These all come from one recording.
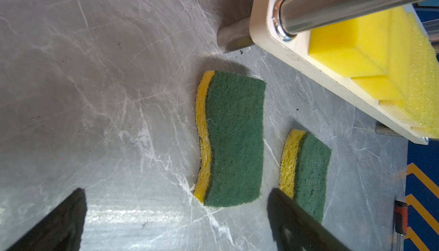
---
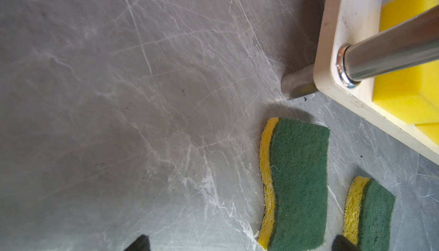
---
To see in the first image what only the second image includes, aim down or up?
Up
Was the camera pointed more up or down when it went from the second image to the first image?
Down
